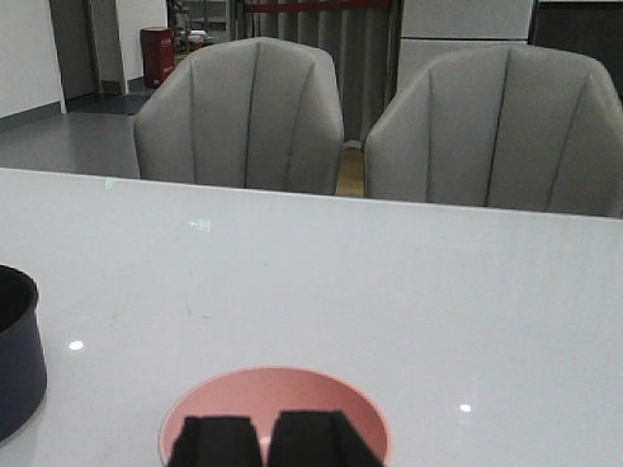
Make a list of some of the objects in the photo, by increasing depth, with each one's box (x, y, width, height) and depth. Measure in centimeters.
- pink bowl: [159, 367, 231, 96], 42.5 cm
- gray upholstered chair: [134, 38, 209, 156], 143.0 cm

